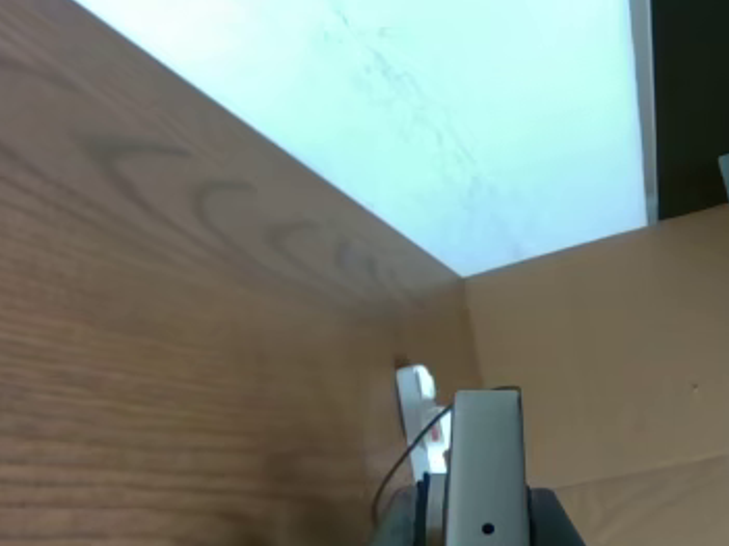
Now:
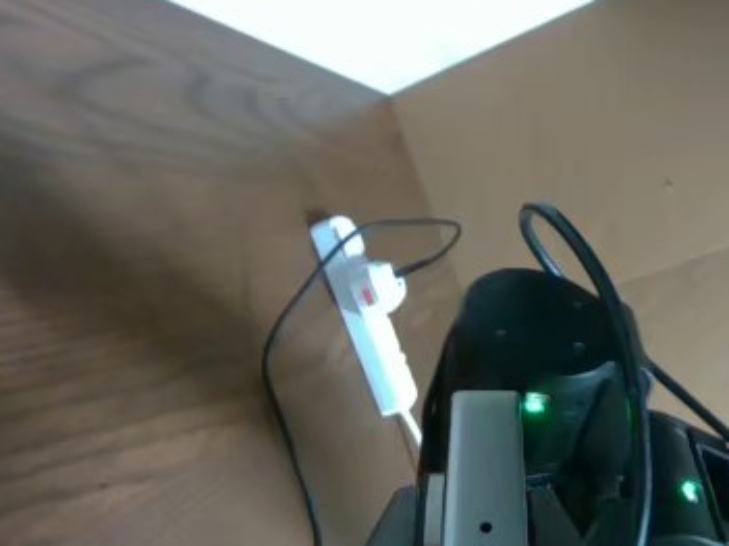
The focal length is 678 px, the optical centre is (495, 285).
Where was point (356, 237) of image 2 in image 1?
[430, 384]
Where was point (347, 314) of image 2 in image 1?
[413, 446]
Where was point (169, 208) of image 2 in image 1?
[311, 333]
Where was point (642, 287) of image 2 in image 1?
[664, 477]
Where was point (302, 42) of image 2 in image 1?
[411, 227]
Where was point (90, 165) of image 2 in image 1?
[273, 291]
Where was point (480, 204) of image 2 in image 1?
[527, 381]
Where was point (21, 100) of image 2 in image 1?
[246, 241]
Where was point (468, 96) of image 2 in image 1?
[530, 288]
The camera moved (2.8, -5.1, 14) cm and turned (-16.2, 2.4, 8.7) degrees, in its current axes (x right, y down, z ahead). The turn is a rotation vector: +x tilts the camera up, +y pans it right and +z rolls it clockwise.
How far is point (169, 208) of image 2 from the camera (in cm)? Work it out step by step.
In image 1: (311, 333)
Lens distortion: small
Corrected for the turn = (311, 333) rotated by (16.2, -2.4, -8.7) degrees = (272, 170)
Shift in x = 272 - 169 = 103 px
Pixels from centre = 272 - 495 = -223 px
Depth = (focal length * move right - pixels from centre * move ahead) / shift = (678 * 2.8 - (-223) * 14) / 103 = (1898.4 - (-3122)) / 103 = 5020.4 / 103 = 48.7 cm
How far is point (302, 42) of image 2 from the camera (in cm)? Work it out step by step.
In image 1: (411, 227)
Lens distortion: small
Corrected for the turn = (411, 227) rotated by (16.2, -2.4, -8.7) degrees = (352, 40)
Shift in x = 352 - 302 = 50 px
Pixels from centre = 352 - 495 = -143 px
Depth = (focal length * move right - pixels from centre * move ahead) / shift = (678 * 2.8 - (-143) * 14) / 50 = (1898.4 - (-2002)) / 50 = 3900.4 / 50 = 78.0 cm
